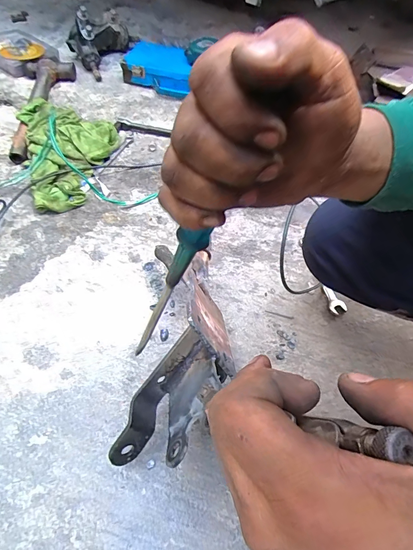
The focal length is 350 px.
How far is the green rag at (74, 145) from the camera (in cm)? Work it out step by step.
Opposite edges: (41, 99), (41, 211)
Actual span ≈ 23.6 cm
Apparent span = 211 - 99 = 112 px
Depth = focal length * actual span / apparent span = 350 * 23.6 / 112 = 73.8 cm
